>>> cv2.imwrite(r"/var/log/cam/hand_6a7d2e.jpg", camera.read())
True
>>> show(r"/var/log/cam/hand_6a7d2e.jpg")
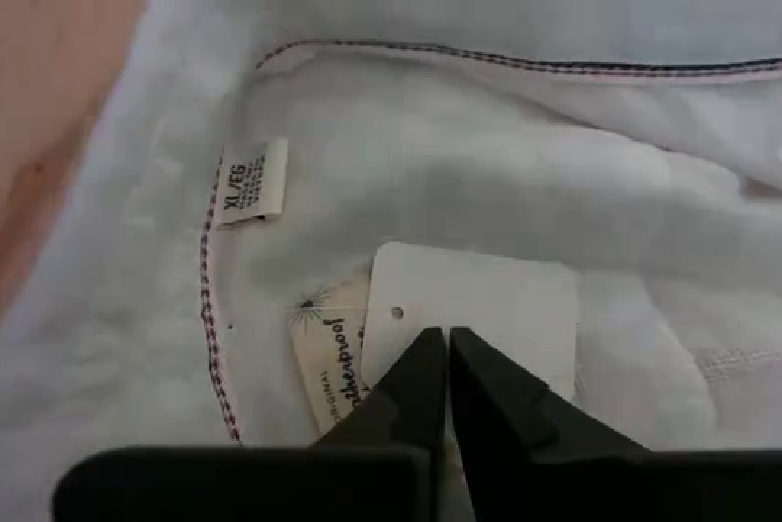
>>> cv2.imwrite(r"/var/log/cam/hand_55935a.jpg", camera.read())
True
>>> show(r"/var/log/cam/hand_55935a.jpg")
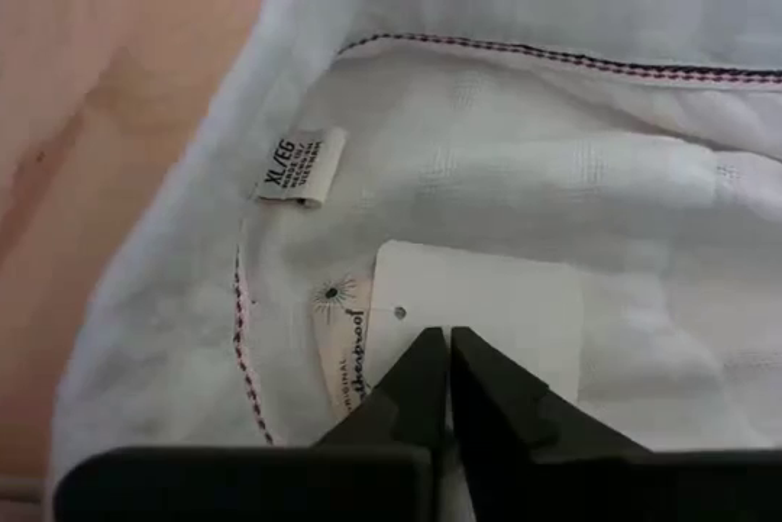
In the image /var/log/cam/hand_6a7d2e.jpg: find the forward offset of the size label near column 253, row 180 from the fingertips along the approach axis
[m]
0.016
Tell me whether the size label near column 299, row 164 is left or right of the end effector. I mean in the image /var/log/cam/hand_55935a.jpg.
left
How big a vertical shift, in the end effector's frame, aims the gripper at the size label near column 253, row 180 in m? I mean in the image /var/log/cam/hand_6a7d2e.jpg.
up by 0.036
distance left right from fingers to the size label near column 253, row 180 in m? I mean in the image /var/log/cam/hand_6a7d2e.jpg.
left by 0.046
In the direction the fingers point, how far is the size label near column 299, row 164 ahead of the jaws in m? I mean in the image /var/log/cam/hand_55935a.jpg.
0.017
